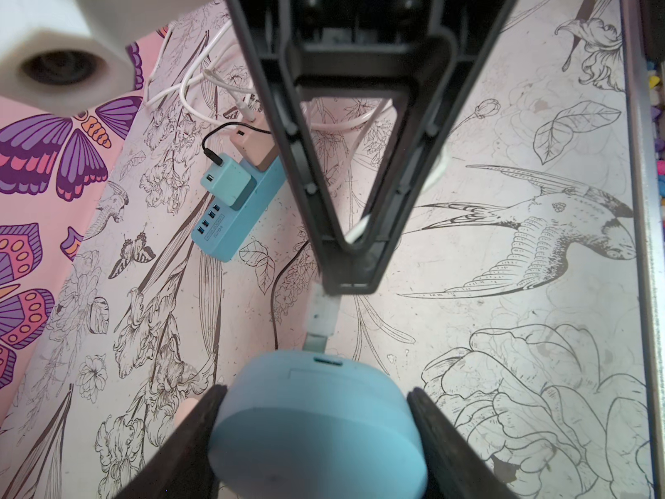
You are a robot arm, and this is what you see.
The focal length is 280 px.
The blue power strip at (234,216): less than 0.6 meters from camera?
Yes.
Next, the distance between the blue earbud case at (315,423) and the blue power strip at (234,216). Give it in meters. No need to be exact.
0.28
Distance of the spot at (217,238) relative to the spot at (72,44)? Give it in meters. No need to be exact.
0.26
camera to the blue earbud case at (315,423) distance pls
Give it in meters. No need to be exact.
0.07
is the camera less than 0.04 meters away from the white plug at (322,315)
No.
